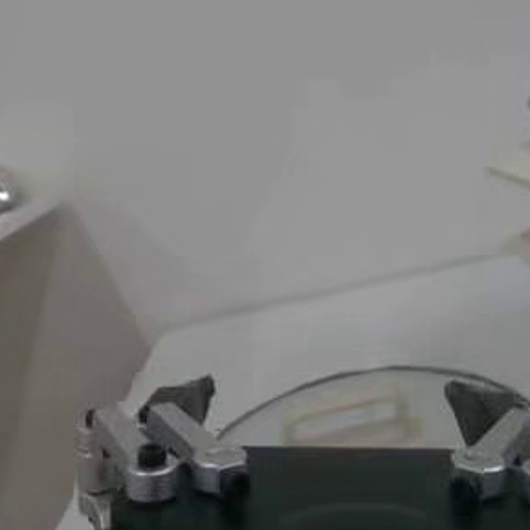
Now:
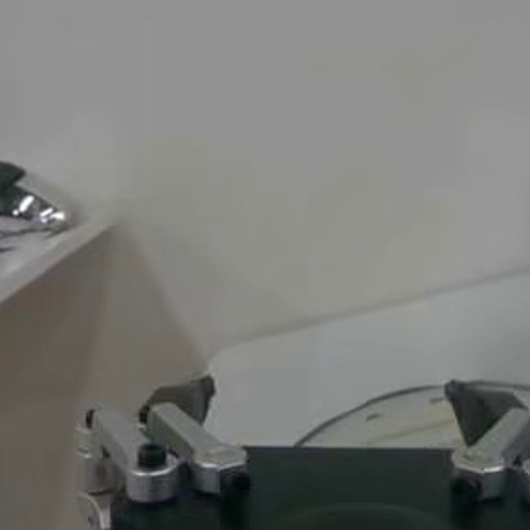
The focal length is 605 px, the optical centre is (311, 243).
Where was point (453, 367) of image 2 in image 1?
[386, 353]
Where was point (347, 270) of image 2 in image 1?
[294, 258]
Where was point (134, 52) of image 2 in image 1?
[83, 32]
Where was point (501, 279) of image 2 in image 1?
[444, 270]
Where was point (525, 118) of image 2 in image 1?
[470, 113]
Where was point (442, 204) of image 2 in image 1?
[388, 195]
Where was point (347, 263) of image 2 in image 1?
[294, 251]
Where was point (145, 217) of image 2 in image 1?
[92, 200]
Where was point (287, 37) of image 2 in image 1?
[237, 24]
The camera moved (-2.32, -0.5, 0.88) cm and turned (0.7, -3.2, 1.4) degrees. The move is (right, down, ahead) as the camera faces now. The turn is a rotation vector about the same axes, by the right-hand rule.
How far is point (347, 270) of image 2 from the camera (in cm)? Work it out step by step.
In image 1: (294, 258)
Lens distortion: small
With the camera's turn undone = (294, 258) rotated by (-0.7, 3.2, -1.4) degrees = (328, 265)
Shift in x = 328 - 347 = -19 px
Pixels from centre = 328 - 311 = 17 px
Depth = (focal length · move right - pixels from centre · move ahead) / shift = (605 · (-2.32) - 17 · 0.88) / (-19) = (-1403.6 - 14.96) / (-19) = -1418.56 / (-19) = 74.7 cm
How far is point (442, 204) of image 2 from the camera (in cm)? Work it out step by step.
In image 1: (388, 195)
Lens distortion: small
With the camera's turn undone = (388, 195) rotated by (-0.7, 3.2, -1.4) degrees = (421, 200)
Shift in x = 421 - 442 = -21 px
Pixels from centre = 421 - 311 = 110 px
Depth = (focal length · move right - pixels from centre · move ahead) / shift = (605 · (-2.32) - 110 · 0.88) / (-21) = (-1403.6 - 96.8) / (-21) = -1500.4 / (-21) = 71.4 cm
